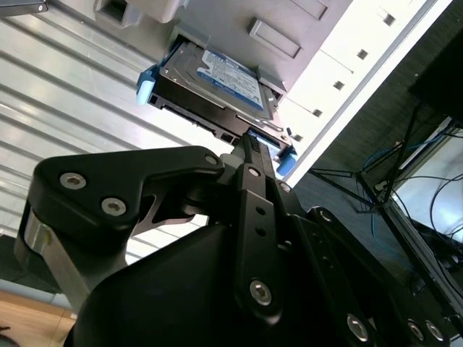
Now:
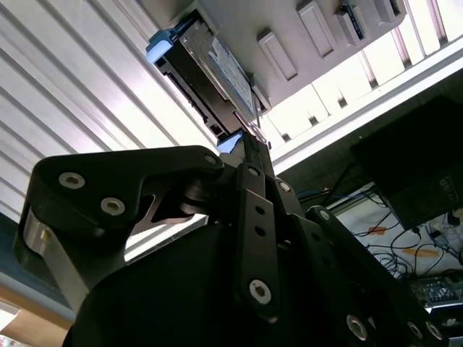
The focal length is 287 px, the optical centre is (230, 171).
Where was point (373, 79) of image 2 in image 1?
[387, 15]
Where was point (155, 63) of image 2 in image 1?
[149, 102]
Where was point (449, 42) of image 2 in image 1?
out of view
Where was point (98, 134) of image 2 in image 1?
hidden
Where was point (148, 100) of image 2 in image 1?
[175, 129]
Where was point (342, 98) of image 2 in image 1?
[361, 50]
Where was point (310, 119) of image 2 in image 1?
[335, 85]
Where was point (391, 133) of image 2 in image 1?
[452, 56]
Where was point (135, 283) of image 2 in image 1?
on the gripper
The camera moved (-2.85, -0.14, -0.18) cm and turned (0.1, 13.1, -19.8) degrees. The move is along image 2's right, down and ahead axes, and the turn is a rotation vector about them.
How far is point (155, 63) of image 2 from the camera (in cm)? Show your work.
Match in image 1: (149, 102)
Lens distortion: small
With the camera's turn undone = (149, 102) rotated by (-0.1, -13.1, 19.8) degrees = (105, 59)
Shift in x = 105 - 155 = -50 px
Pixels from centre = 105 - 230 = -125 px
Depth = (focal length * move right - pixels from centre * move ahead) / shift = (287 * (-2.85) - (-125) * (-0.18)) / (-50) = (-817.95 - 22.5) / (-50) = -840.45 / (-50) = 16.8 cm
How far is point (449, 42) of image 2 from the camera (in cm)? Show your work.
Match in image 1: out of view, so can't triangulate
Depth ≈ 30.8 cm
